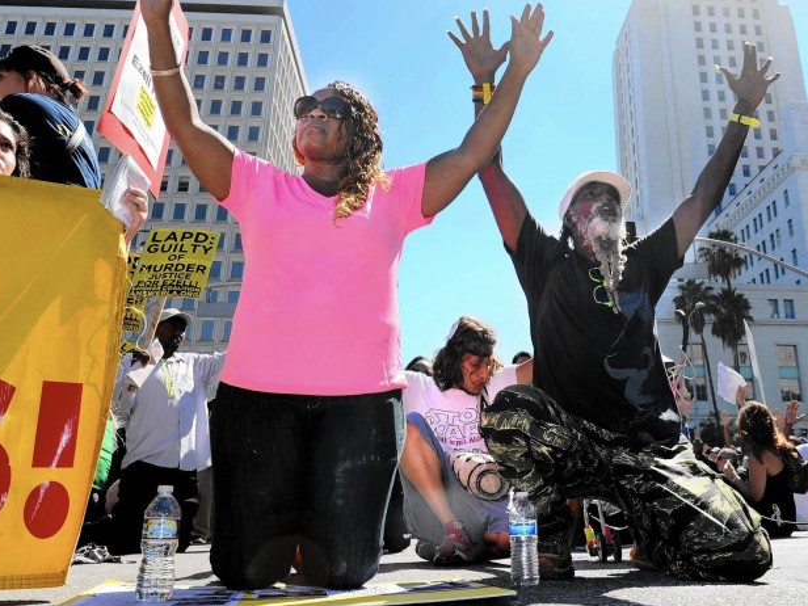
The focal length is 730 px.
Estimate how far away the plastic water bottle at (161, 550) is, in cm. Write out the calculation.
Endpoints: (165, 485), (153, 602)
Actual size ≈ 40.6 cm
Size in pixels = √((165 − 153)² + (602 − 485)²) = 118 px
Depth = focal length × actual size ÷ size in pixels = 730 × 40.6 ÷ 118 = 251.2 cm
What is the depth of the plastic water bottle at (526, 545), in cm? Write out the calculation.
Endpoints: (521, 491), (525, 587)
Actual size ≈ 39.0 cm
Size in pixels = √((525 − 521)² + (587 − 491)²) = 96 px
Depth = focal length × actual size ÷ size in pixels = 730 × 39.0 ÷ 96 = 296.6 cm
